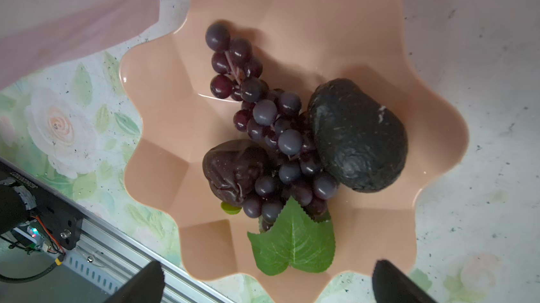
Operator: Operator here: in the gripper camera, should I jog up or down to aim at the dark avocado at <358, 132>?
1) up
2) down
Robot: 1
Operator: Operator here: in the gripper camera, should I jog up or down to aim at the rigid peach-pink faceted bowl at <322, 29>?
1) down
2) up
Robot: 2
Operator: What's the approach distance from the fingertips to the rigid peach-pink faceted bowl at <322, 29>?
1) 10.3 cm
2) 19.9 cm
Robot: 1
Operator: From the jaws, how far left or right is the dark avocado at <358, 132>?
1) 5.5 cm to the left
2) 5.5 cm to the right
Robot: 2
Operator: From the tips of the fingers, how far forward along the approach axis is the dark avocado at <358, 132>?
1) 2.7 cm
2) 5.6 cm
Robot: 2
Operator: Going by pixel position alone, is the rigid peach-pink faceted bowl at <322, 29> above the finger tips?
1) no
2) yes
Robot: 2
